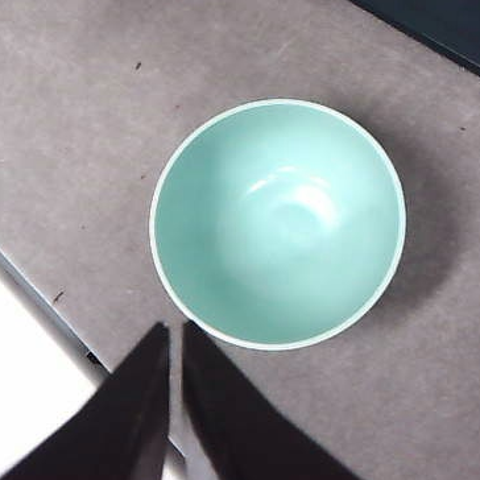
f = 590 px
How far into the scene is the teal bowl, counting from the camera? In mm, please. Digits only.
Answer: 334
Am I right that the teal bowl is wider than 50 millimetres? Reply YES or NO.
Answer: YES
